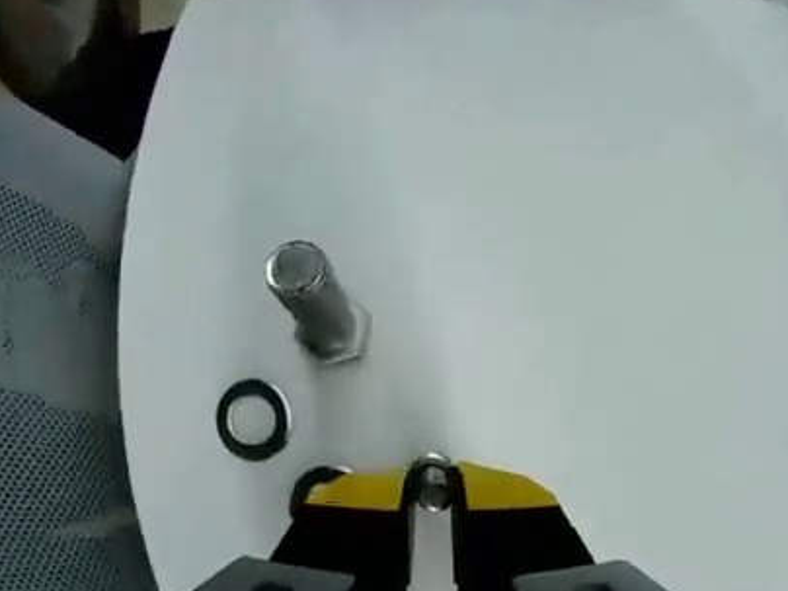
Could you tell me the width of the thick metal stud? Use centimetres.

around 1.9 centimeters

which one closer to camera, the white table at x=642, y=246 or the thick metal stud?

the thick metal stud

